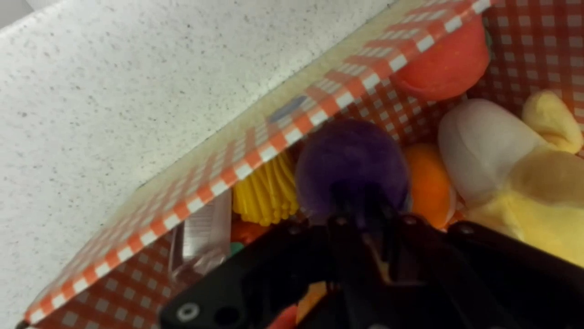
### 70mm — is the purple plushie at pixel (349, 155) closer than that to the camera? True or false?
false

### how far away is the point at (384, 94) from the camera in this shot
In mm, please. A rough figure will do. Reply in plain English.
Roughly 231mm from the viewpoint.

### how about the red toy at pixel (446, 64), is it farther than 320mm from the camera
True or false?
false

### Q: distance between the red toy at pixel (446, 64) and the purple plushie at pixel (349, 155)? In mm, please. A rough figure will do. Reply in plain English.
The distance is about 82mm.

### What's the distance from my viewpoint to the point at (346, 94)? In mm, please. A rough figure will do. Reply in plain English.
116mm.

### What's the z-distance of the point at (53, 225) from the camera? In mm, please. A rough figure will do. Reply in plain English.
That's 210mm.

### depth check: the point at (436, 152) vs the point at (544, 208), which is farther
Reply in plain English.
It's the point at (436, 152).

